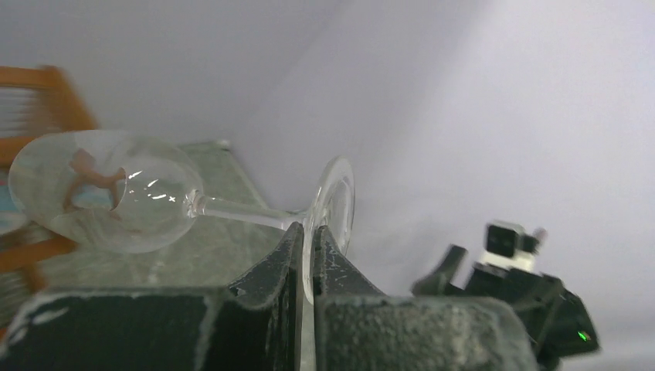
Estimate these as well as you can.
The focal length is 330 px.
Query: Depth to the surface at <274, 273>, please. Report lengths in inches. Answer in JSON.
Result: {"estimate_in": 3.4}
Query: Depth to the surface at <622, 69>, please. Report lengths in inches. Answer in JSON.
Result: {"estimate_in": 22.9}
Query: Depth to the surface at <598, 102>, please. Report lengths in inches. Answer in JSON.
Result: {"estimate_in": 23.7}
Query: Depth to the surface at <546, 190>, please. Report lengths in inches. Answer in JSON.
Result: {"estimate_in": 26.2}
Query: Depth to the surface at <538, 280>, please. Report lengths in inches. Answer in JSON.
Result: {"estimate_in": 14.3}
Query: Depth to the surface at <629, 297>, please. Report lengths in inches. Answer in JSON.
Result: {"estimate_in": 25.6}
